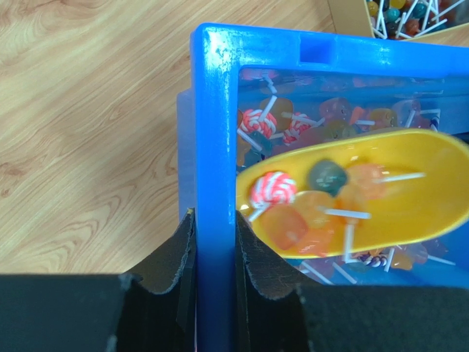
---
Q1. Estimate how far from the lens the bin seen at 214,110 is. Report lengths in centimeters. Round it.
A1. The bin seen at 214,110 sits about 10 cm away.

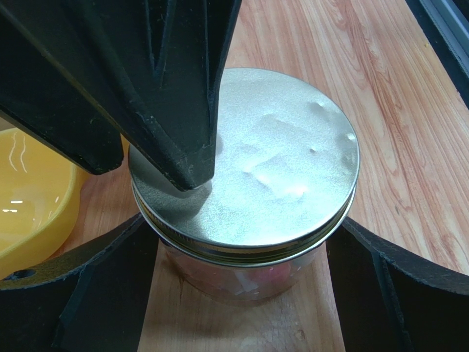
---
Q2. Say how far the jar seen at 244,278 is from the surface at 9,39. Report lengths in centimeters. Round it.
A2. Around 10 cm, point to point.

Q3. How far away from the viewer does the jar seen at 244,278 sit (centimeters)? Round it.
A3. Estimated at 11 cm.

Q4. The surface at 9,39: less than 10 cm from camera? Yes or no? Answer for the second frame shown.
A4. Yes

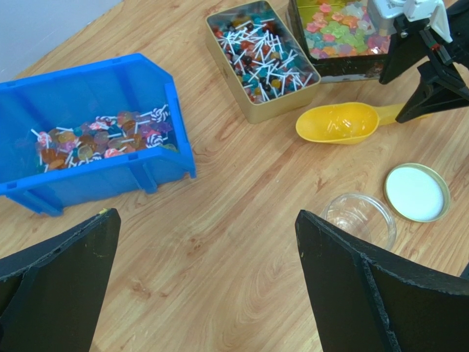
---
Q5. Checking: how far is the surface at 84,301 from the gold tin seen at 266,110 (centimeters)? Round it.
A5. 41 cm

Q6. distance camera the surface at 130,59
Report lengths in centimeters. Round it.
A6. The depth is 40 cm.

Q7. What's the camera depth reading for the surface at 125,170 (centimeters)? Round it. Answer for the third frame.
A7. 37 cm, roughly.

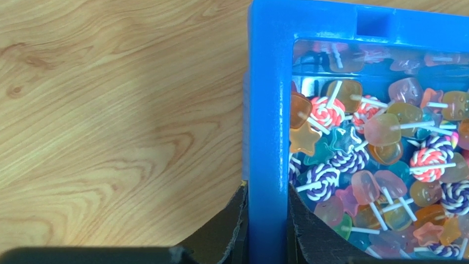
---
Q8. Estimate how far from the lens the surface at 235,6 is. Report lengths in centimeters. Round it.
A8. It's about 19 cm away.

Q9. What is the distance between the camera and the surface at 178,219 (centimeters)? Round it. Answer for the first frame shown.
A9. The depth is 30 cm.

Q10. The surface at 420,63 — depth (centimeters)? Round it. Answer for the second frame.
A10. I'd say 25 cm.

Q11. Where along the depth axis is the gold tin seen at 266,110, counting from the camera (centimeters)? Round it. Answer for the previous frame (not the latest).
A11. About 47 cm from the camera.

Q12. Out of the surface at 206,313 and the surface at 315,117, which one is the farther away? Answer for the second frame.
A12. Looks like the surface at 206,313.

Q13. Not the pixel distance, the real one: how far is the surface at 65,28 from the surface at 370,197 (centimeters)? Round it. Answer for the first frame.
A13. About 29 cm.

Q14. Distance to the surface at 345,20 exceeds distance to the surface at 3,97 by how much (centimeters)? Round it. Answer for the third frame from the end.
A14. Roughly 20 cm farther from the camera.

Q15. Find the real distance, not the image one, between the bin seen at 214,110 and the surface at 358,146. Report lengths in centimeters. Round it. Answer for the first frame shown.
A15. Roughly 10 cm in a straight line.

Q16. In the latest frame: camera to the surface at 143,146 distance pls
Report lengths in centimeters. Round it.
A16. Its depth is about 20 cm.

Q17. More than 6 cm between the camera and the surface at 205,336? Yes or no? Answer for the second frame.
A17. Yes

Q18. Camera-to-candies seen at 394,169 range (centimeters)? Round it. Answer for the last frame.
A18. Estimated at 21 cm.

